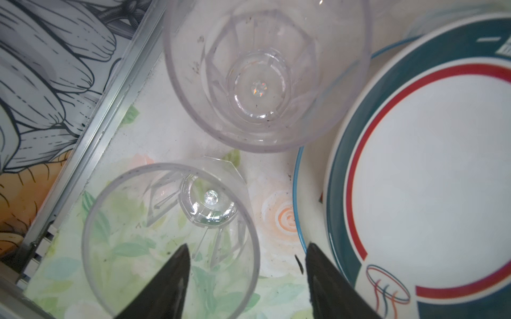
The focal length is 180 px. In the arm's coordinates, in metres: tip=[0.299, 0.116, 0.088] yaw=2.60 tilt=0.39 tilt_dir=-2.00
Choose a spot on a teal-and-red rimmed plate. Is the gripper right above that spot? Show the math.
Teal-and-red rimmed plate: at (429, 165)
Spot straight below the gripper: (250, 204)
Error right in the image ~ 0.140 m
Error up in the image ~ 0.039 m
Image right, in the arm's axes = (cos(yaw), sin(yaw)) = (cos(2.60), sin(2.60)) = (-0.857, 0.516)
Image up, in the arm's axes = (-sin(yaw), cos(yaw)) = (-0.516, -0.857)
Move = error right * image right + error up * image up = 0.140 * (-0.857, 0.516) + 0.039 * (-0.516, -0.857) = (-0.140, 0.039) m
Goal = tip + move = (0.299, 0.116) + (-0.140, 0.039) = (0.159, 0.155) m
Distance to move = sqrt((-0.140)**2 + 0.039**2) = 0.145 m
Lined up (within 0.02 m)? 0.145 >= 0.02, so no
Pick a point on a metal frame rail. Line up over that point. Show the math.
Metal frame rail: at (91, 132)
Spot straight below the gripper: (250, 204)
Error right in the image ~ -0.194 m
Error up in the image ~ 0.064 m
Image right, in the arm's axes = (cos(yaw), sin(yaw)) = (cos(2.60), sin(2.60)) = (-0.857, 0.516)
Image up, in the arm's axes = (-sin(yaw), cos(yaw)) = (-0.516, -0.857)
Move = error right * image right + error up * image up = -0.194 * (-0.857, 0.516) + 0.064 * (-0.516, -0.857) = (0.133, -0.155) m
Goal = tip + move = (0.299, 0.116) + (0.133, -0.155) = (0.432, -0.039) m
Distance to move = sqrt(0.133**2 + (-0.155)**2) = 0.204 m
Already lined up (within 0.02 m)? 0.204 >= 0.02, so no
